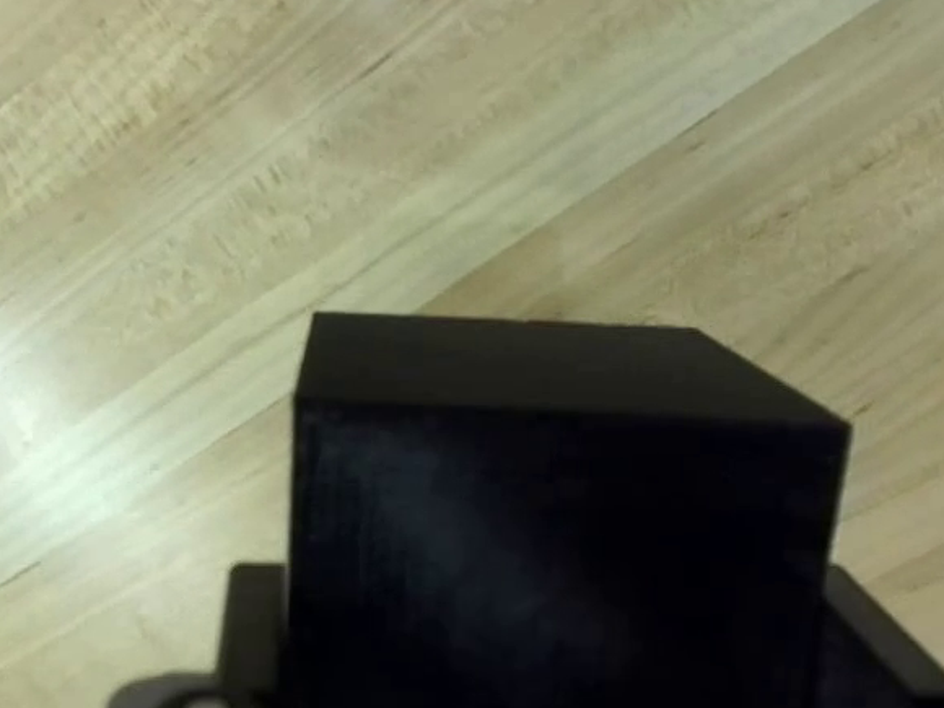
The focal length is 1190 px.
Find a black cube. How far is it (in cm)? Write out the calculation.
Location: (557, 612)
Edge pixels: (289, 586), (817, 621)
Span in the image = √((817 − 289)² + (621 − 586)²) = 529 px
True span ≈ 6.4 cm
Distance = focal length × true span ÷ span in the image = 1190 × 6.4 ÷ 529 = 14.4 cm
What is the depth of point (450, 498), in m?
0.142
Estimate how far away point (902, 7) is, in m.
0.273
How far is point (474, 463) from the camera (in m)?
0.141
